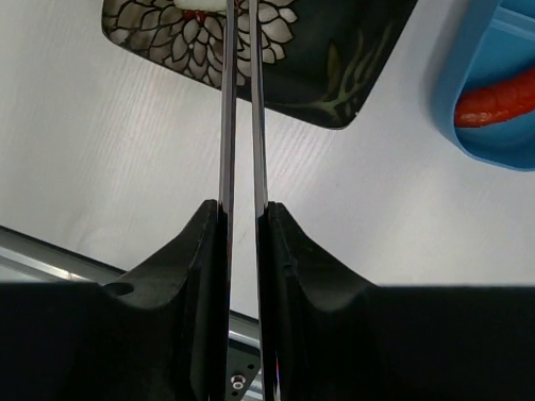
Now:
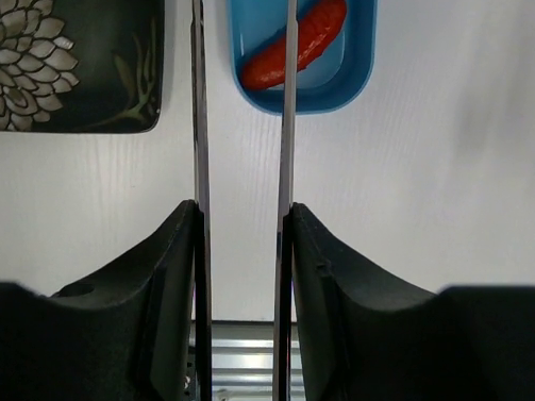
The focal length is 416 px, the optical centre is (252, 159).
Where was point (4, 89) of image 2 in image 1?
[210, 40]
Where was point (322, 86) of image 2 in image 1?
[506, 143]
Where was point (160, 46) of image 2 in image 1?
[387, 52]
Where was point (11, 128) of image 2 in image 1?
[206, 80]
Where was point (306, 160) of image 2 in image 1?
[453, 206]
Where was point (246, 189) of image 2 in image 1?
[384, 215]
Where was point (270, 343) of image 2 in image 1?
hidden
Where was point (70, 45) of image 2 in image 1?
[293, 19]
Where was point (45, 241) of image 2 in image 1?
[168, 200]
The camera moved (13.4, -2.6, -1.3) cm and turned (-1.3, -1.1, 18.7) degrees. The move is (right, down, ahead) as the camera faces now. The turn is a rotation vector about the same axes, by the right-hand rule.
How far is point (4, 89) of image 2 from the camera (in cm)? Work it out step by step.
Same point in image 1: (210, 40)
Lens distortion: small
Corrected for the turn = (210, 40) rotated by (1.3, 1.1, -18.7) degrees = (180, 49)
Disparity in x = 180 - 4 = 176 px
Pixels from centre = 180 - 252 = -72 px
Depth = (focal length * move right - pixels from centre * move ahead) / disparity = (416 * 13.4 - (-72) * (-1.3)) / 176 = (5574.4 - 93.6) / 176 = 5480.8 / 176 = 31.1 cm
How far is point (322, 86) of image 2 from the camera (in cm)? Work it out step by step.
Same point in image 1: (506, 143)
Lens distortion: small
Corrected for the turn = (506, 143) rotated by (1.3, 1.1, -18.7) degrees = (497, 50)
Disparity in x = 497 - 322 = 175 px
Pixels from centre = 497 - 252 = 245 px
Depth = (focal length * move right - pixels from centre * move ahead) / disparity = (416 * 13.4 - 245 * (-1.3)) / 175 = (5574.4 - (-318.5)) / 175 = 5892.9 / 175 = 33.7 cm
